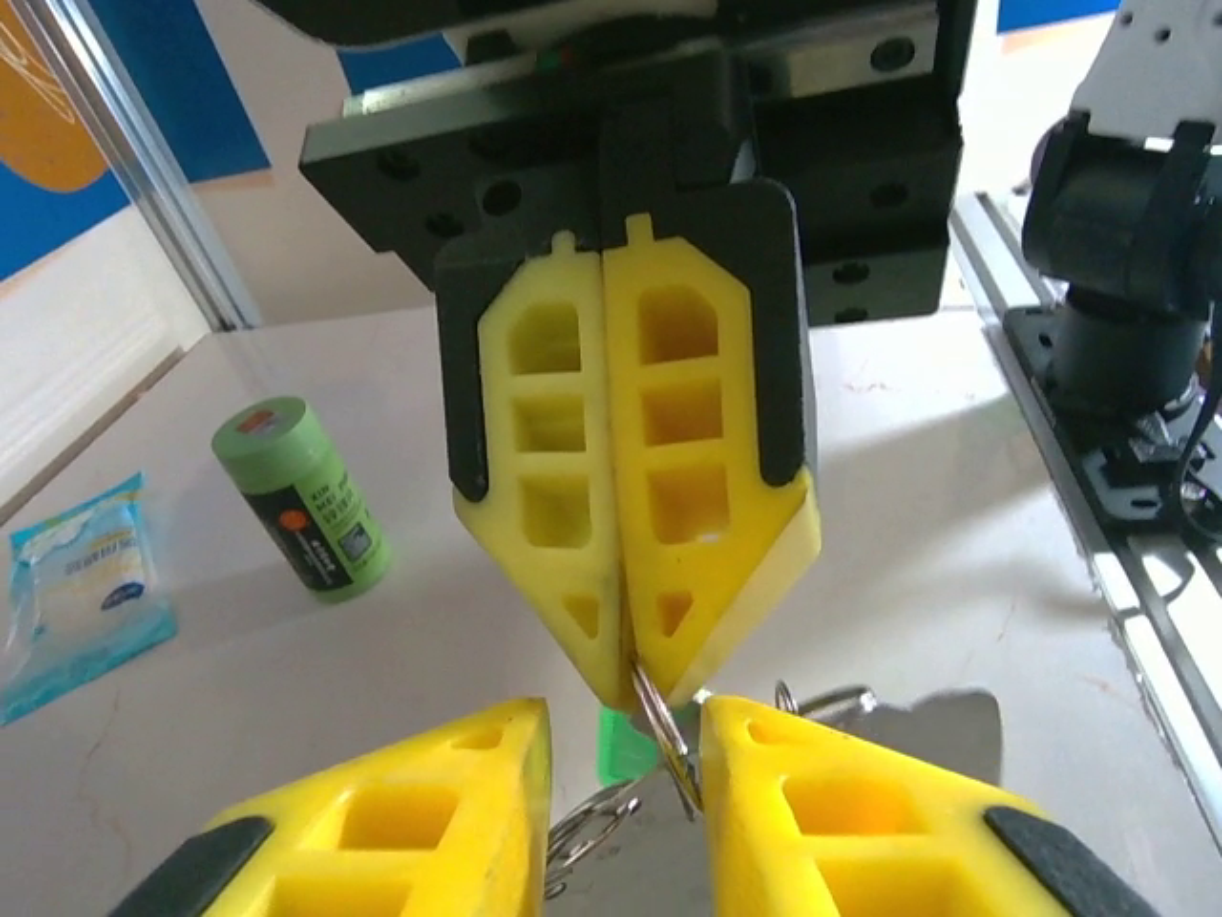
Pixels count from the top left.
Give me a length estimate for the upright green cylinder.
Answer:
4.5 inches
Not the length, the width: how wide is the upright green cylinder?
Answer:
1.9 inches
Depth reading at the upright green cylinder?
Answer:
14.7 inches
